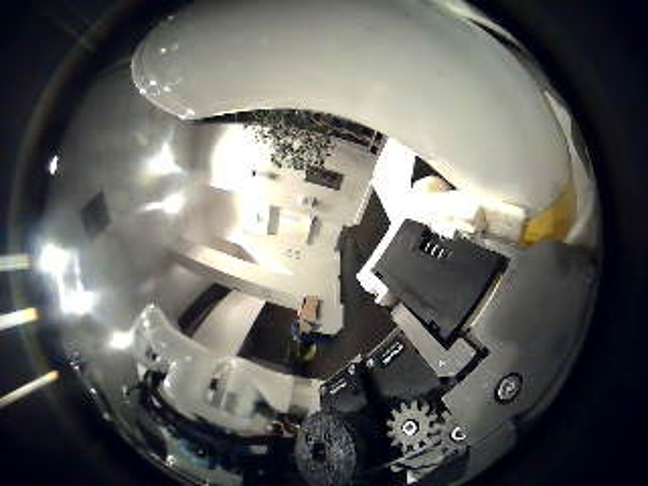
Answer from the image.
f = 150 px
Q1. The surface at column 197, row 312 and the surface at column 193, row 175: distance?
(A) 12.0 feet
(B) 25.3 feet
A1. (A) 12.0 feet

Q2. Depth reading at the surface at column 197, row 312?
(A) 10.4 feet
(B) 5.5 feet
A2. (A) 10.4 feet

Q3. The surface at column 288, row 235 — depth?
(A) 5.5 feet
(B) 8.4 feet
(C) 19.4 feet
(D) 12.8 feet
A3. (D) 12.8 feet

Q4. Depth order question: does the surface at column 306, row 246 come after the surface at column 391, row 197 going away from the camera?
(A) No
(B) Yes
A4. (B) Yes

Q5. Can you tell if the surface at column 286, row 260 is more than 7.2 feet away from the camera?
(A) Yes
(B) No
A5. (A) Yes

Q6. How much is the distance from the surface at column 229, row 150 to the surface at column 391, row 197?
(A) 24.0 feet
(B) 11.6 feet
(C) 16.7 feet
A6. (B) 11.6 feet

Q7. How far does the camera sit from the surface at column 193, row 175?
(A) 19.7 feet
(B) 40.2 feet
(C) 9.7 feet
(D) 4.8 feet
A7. (C) 9.7 feet

